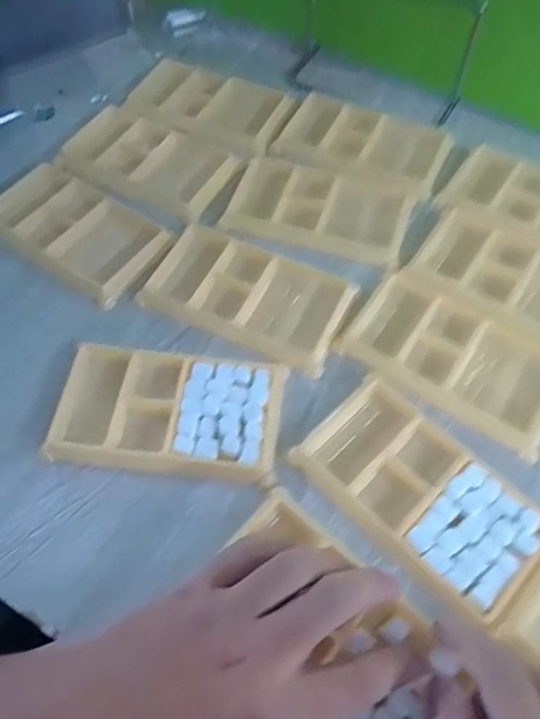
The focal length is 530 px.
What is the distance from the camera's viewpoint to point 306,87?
459 mm

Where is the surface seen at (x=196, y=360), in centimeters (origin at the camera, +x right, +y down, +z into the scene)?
(-4.6, 0.1, 32.8)

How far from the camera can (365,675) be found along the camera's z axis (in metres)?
0.220

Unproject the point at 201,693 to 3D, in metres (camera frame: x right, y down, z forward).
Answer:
(-0.027, 0.133, 0.209)

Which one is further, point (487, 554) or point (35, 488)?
point (35, 488)

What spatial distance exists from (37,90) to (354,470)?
41.5 cm

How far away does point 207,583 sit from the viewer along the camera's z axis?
0.240 m

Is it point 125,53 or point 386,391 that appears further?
point 125,53

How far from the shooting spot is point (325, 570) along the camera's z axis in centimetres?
23.3

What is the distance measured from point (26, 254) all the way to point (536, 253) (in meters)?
0.361

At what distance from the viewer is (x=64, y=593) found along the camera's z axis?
274 mm

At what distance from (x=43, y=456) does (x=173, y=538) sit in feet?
0.302

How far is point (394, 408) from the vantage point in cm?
32.0

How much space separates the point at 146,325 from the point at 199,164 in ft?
0.488

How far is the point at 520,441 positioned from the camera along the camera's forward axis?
312 mm

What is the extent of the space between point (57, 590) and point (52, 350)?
14.7 centimetres

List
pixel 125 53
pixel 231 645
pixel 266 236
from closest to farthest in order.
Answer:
pixel 231 645, pixel 266 236, pixel 125 53

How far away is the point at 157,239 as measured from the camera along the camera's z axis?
0.373m

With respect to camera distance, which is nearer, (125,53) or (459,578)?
(459,578)

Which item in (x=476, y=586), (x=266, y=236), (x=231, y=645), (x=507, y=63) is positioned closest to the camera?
(x=231, y=645)

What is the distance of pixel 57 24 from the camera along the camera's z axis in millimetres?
445

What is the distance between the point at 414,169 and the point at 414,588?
309mm

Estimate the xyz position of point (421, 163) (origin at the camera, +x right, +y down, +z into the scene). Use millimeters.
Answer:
(121, -157, 422)
